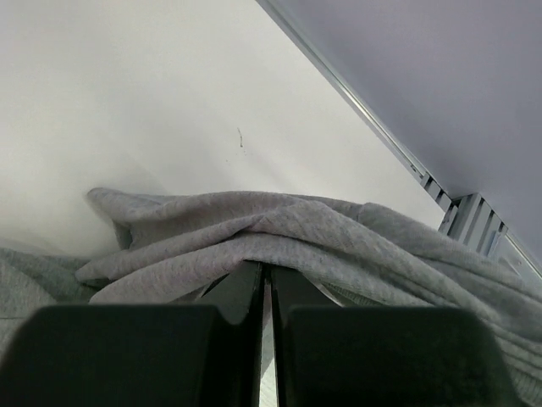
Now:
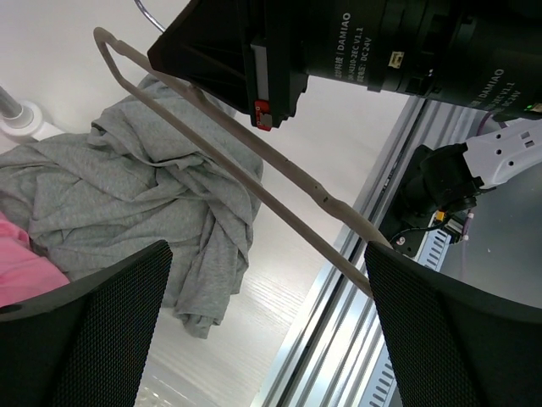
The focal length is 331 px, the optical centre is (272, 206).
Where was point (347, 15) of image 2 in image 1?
moved
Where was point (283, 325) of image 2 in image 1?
out of view
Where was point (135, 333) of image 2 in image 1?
on the gripper
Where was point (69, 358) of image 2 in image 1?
on the gripper
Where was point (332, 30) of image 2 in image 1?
moved
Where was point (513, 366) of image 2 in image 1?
on the gripper
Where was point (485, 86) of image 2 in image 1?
moved
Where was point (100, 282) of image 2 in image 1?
on the gripper
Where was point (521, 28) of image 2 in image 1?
moved
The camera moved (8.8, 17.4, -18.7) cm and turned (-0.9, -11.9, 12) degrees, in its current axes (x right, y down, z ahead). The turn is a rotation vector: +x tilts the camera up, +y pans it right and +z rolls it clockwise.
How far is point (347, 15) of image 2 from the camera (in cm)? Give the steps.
Same point in image 1: it moved, so can't triangulate
Depth ≈ 12.2 cm
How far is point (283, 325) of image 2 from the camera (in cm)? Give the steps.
Same point in image 1: out of view, so can't triangulate
Depth ≈ 46.2 cm
